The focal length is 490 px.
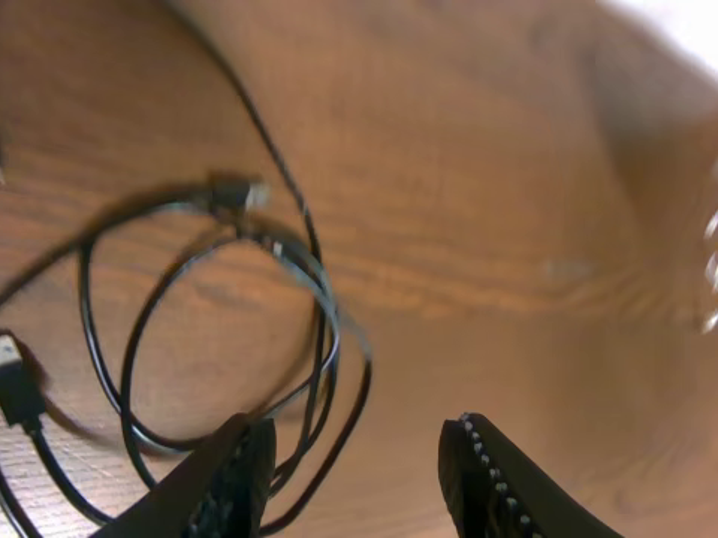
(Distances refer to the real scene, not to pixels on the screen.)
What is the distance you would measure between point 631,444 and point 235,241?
491 millimetres

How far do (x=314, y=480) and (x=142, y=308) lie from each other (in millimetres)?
151

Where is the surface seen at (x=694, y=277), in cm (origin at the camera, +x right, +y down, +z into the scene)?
(44.2, 1.1, 63.3)

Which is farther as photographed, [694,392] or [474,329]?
[694,392]

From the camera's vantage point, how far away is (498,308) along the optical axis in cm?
41.0

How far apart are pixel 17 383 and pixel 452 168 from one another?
31.2 centimetres

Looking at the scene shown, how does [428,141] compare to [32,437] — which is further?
[428,141]

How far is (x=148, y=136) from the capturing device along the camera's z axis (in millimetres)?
256

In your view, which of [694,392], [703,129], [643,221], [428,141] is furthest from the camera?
[703,129]

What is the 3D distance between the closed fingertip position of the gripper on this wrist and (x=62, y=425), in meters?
0.199

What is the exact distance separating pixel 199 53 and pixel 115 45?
0.143ft

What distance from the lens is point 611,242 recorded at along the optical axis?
515mm

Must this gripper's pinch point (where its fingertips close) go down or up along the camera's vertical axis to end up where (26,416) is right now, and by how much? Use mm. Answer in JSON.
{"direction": "down", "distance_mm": 34}

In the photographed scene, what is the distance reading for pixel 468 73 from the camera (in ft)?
1.309

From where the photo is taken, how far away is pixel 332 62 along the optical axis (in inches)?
12.74

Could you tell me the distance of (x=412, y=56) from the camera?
1.194ft

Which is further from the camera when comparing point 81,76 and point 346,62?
point 346,62

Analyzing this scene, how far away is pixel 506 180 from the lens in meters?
0.421

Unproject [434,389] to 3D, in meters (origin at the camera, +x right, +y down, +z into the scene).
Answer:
(0.057, 0.091, 0.365)

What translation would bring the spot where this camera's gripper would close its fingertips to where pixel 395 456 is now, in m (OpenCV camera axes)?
(0.027, 0.099, 0.247)

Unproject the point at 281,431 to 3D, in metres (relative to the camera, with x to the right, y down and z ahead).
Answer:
(-0.047, 0.098, 0.294)

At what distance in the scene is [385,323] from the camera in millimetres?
341

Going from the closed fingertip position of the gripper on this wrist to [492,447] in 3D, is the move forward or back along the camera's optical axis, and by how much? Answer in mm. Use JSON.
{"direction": "back", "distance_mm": 18}

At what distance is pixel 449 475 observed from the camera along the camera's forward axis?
0.095 meters

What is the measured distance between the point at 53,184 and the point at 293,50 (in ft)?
0.536

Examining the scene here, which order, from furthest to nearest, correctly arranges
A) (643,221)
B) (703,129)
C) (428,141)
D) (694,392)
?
(703,129) → (694,392) → (643,221) → (428,141)

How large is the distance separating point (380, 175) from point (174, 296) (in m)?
0.163
